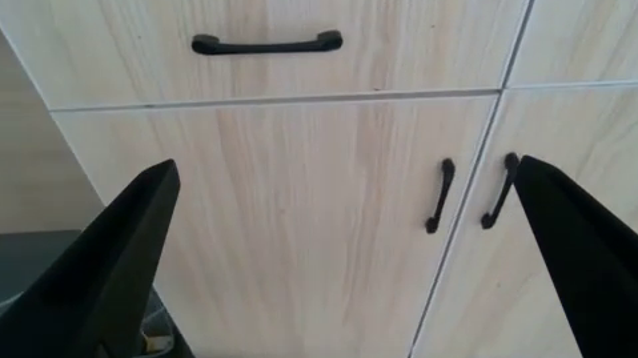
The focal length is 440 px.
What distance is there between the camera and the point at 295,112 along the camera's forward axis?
0.473 meters

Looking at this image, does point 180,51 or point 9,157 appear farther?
point 9,157

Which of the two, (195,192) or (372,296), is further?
(372,296)

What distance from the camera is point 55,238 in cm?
129.5

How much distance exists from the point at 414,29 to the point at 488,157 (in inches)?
9.20

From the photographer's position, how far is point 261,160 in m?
0.527

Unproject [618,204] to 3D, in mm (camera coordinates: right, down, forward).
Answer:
(473, 40, 683)

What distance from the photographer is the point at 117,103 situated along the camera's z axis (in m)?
0.438

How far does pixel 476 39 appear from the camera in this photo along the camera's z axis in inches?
16.77

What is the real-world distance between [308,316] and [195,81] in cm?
62.7

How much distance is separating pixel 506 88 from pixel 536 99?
4.8 centimetres

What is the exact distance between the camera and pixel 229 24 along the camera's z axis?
0.386 m

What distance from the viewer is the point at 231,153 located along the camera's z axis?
511 mm

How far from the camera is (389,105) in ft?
1.572

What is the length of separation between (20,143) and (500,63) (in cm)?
117.5

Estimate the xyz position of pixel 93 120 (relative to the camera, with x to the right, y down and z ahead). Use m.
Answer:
(-0.235, -0.061, 0.454)

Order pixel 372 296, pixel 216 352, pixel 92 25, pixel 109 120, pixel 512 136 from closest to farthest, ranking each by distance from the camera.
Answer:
pixel 92 25 → pixel 109 120 → pixel 512 136 → pixel 372 296 → pixel 216 352
